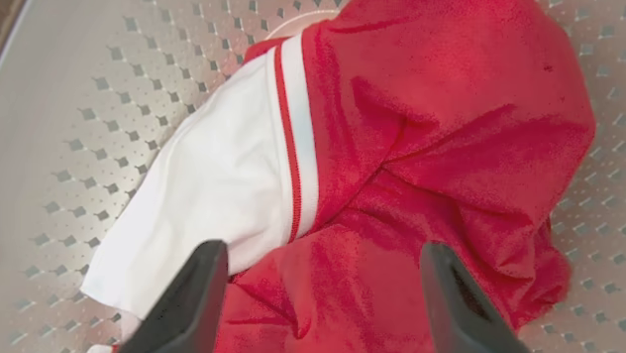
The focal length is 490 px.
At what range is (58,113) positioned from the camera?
0.162m

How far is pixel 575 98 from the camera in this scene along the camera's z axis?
19.9 cm

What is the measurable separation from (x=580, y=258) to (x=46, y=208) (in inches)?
9.03

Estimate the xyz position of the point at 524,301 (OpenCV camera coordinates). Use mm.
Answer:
(97, 57, 218)

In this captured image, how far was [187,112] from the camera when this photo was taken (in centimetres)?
22.9

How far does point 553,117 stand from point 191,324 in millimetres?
172

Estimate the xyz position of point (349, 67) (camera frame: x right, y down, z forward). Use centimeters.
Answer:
(1.5, -4.4, 20.3)

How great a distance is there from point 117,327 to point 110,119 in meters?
0.096

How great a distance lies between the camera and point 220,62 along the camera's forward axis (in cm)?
23.6

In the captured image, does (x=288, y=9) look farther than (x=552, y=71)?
Yes

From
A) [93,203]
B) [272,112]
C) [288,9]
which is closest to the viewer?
[93,203]

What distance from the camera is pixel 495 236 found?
0.665 ft

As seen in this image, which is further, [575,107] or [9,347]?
[575,107]

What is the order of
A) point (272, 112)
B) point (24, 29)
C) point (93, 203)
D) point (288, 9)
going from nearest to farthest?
point (24, 29), point (93, 203), point (272, 112), point (288, 9)

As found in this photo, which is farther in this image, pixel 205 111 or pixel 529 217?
pixel 205 111

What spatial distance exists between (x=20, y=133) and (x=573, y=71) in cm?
20.5

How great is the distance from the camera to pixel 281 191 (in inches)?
8.18

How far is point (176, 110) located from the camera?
0.728 ft

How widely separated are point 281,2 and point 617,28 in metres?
0.145

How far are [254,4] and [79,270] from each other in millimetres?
139

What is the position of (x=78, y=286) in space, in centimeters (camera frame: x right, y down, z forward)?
(-9.4, 4.4, 19.2)

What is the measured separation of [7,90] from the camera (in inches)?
5.65

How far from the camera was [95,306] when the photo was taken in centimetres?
20.3
